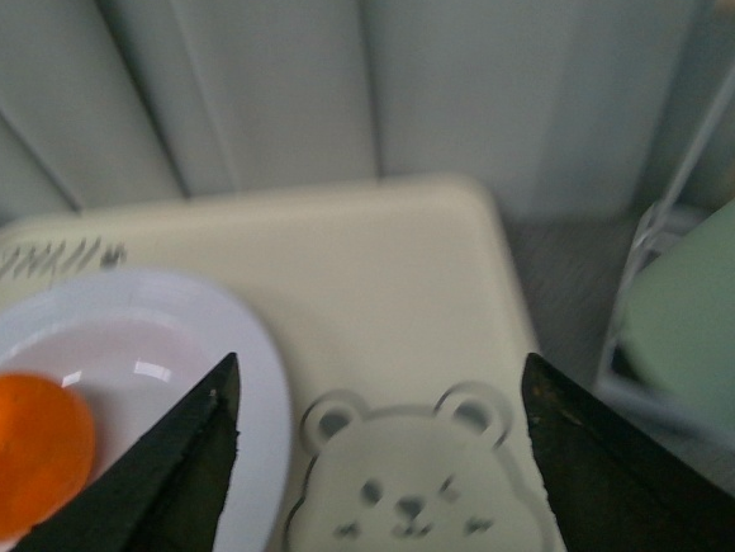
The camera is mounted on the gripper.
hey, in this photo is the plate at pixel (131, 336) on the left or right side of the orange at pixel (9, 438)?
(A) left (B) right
(B) right
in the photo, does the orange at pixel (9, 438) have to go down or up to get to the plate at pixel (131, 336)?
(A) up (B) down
(A) up
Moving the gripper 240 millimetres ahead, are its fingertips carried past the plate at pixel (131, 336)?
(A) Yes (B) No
(A) Yes
